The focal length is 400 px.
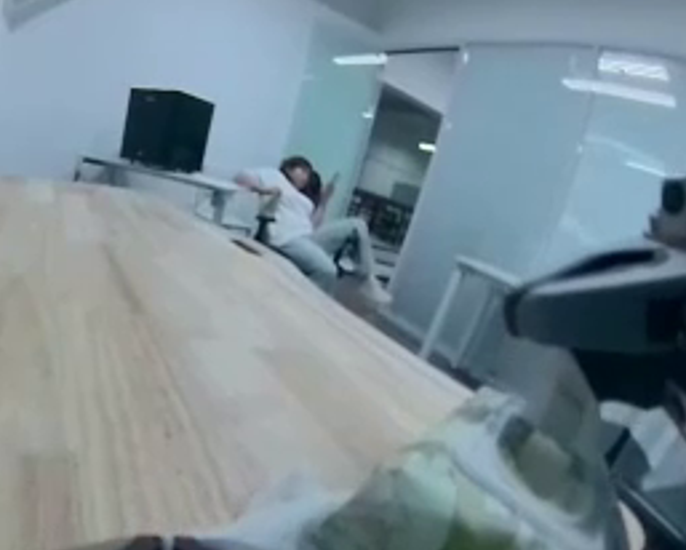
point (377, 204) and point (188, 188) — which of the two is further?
point (377, 204)

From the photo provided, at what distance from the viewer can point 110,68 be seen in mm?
2665

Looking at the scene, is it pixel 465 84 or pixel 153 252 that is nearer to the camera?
pixel 153 252

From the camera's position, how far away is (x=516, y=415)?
0.624 feet

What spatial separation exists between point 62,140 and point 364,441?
130.56 inches

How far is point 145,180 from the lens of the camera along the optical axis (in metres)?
2.955

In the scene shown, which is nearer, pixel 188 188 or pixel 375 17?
pixel 188 188

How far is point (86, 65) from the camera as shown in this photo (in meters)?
2.536

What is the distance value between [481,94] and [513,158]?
0.645 metres

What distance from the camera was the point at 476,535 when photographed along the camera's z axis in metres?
0.124

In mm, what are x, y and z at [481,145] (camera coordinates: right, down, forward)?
(1127, -1012, 3411)

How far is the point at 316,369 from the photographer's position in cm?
34.2

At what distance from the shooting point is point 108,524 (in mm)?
118

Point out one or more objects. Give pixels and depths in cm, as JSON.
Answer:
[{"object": "pack", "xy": [447, 516], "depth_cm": 12.8}]

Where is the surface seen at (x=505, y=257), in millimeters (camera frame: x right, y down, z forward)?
(1187, -139, 3154)

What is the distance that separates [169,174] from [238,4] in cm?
189.5

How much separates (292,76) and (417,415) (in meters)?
3.970

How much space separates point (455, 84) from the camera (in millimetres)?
3646
